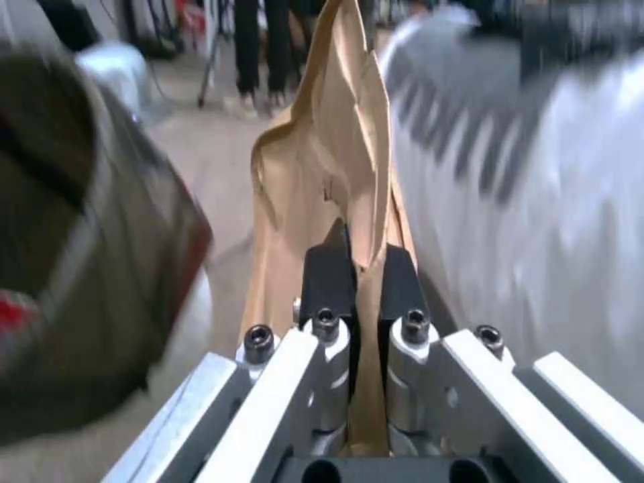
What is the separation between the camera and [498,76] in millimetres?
446

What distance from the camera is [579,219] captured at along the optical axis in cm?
30.9

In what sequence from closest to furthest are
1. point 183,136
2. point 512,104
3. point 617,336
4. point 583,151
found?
point 617,336, point 583,151, point 512,104, point 183,136

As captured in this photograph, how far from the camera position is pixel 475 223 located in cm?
44.8

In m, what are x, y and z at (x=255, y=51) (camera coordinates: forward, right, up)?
(1.866, -0.392, 0.819)

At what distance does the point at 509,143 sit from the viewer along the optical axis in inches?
15.93

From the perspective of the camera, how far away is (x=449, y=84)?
54.5 cm

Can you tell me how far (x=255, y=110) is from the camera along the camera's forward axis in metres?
1.964

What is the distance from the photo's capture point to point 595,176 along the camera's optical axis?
30.2cm

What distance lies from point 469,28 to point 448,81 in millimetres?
73

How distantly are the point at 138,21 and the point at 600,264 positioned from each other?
10.926 ft

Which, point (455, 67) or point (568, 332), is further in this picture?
point (455, 67)

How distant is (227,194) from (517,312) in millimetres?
1101

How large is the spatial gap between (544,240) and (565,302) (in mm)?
54

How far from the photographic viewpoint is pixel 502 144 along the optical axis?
41.5 cm

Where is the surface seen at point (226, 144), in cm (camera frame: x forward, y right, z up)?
(161.5, -48.5, 36.2)

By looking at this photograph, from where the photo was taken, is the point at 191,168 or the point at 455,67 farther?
the point at 191,168

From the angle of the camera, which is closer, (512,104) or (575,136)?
(575,136)

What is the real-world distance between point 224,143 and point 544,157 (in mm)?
1501

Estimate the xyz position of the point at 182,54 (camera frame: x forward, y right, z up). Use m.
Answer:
(2.997, -1.310, 1.307)

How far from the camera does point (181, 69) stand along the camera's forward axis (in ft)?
8.424

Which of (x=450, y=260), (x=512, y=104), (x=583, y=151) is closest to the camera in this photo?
(x=583, y=151)

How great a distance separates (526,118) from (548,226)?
11.1 cm
